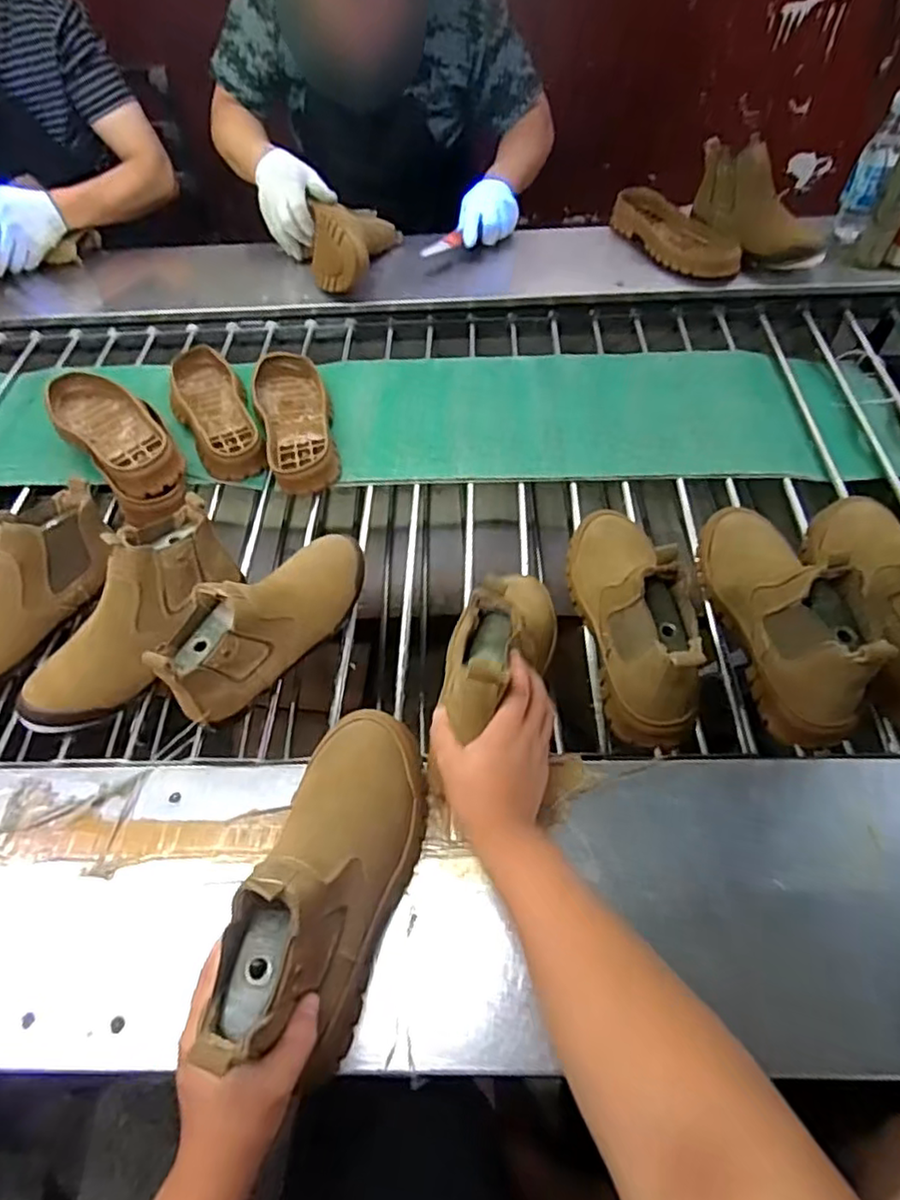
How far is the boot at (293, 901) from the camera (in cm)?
48.0
